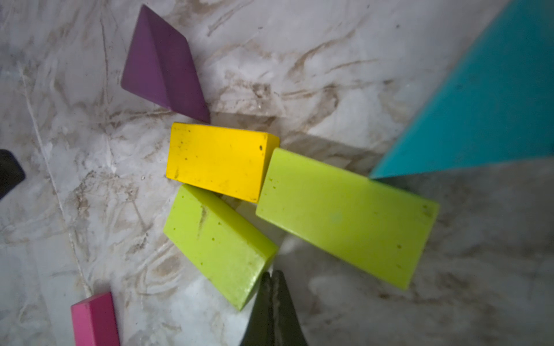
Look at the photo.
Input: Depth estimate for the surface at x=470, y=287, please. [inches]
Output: 2.7in
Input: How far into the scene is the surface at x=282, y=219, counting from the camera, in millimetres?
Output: 81mm
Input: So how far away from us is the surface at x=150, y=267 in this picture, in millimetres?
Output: 135mm
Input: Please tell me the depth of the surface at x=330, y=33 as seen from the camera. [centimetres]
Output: 8.8cm
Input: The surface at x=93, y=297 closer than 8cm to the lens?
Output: No
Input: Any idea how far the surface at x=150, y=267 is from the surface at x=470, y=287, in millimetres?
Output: 171mm
